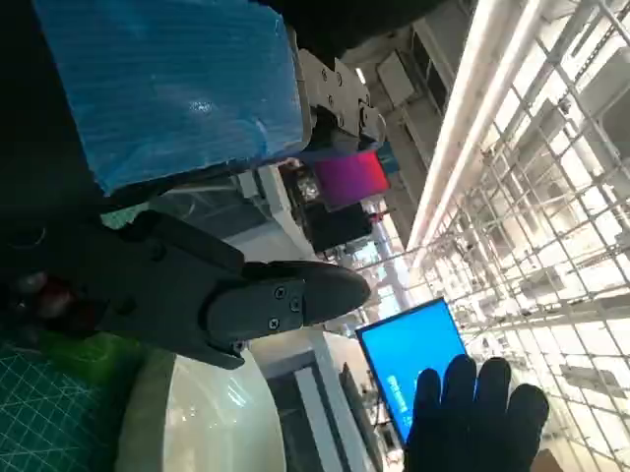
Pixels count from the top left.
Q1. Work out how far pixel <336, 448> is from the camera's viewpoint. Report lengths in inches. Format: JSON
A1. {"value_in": 50.8}

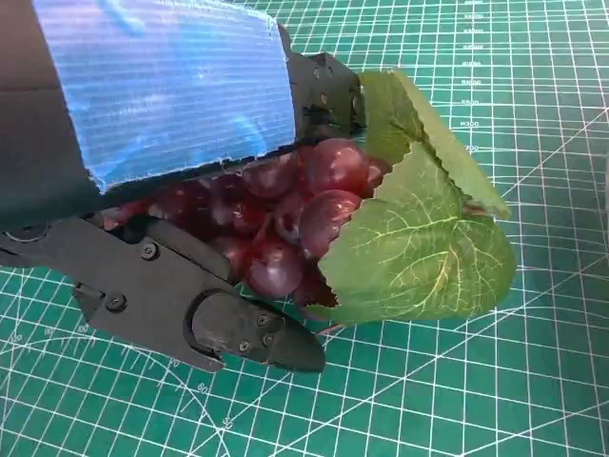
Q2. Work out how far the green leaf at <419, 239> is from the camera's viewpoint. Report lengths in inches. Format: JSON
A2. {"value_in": 3.6}

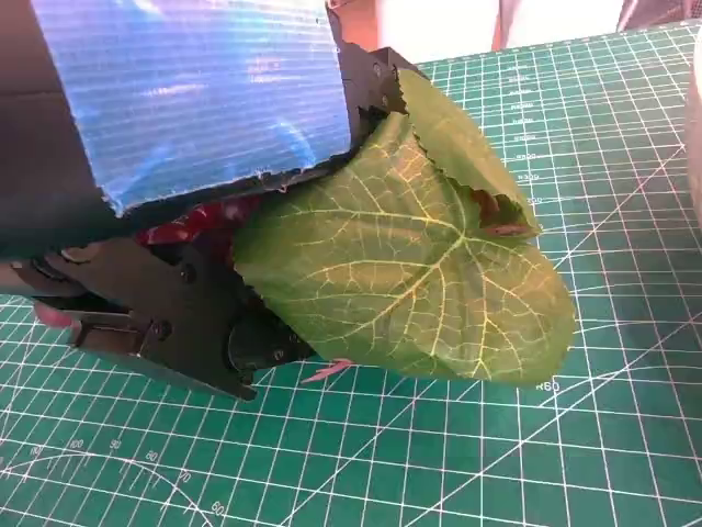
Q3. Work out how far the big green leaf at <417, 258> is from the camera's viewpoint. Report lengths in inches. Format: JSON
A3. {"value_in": 3.3}

